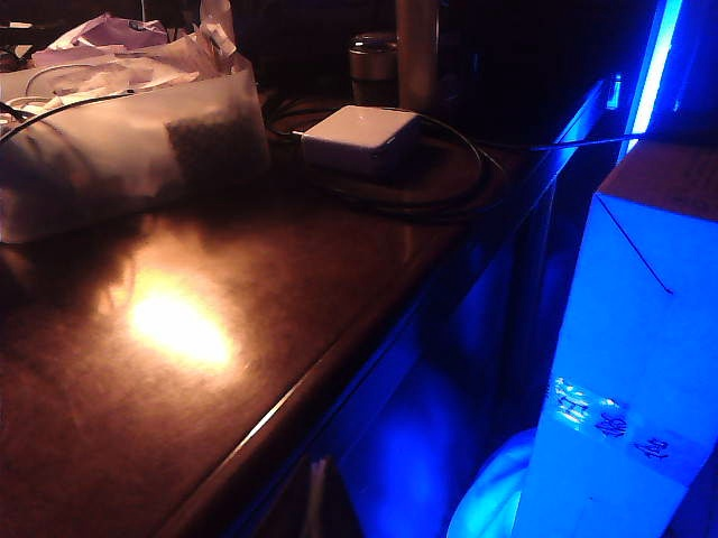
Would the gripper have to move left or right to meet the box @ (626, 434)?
Right
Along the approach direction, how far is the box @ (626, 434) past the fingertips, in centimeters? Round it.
20 centimeters
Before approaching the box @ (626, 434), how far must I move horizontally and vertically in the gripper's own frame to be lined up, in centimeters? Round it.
20 centimeters right / 22 centimeters down
